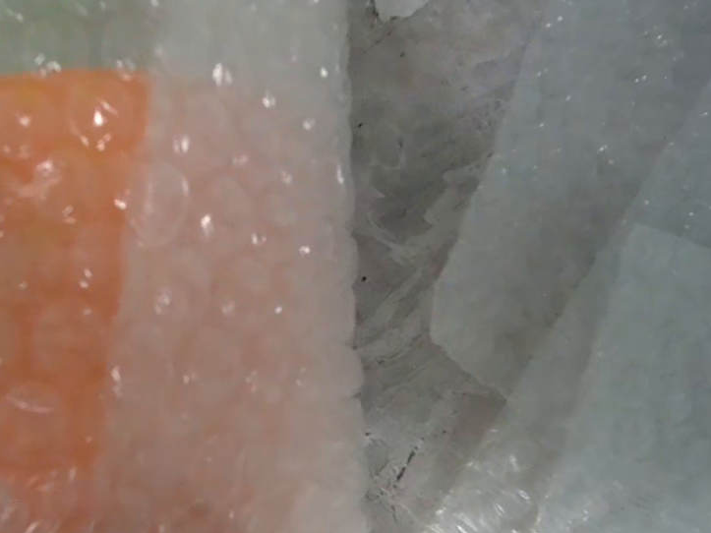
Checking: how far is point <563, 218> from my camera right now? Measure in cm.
I'd estimate 17.8 centimeters.

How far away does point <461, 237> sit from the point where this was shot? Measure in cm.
It's 17.4 centimeters away.

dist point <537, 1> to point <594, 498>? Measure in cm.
Roughly 11.4 centimeters in a straight line.

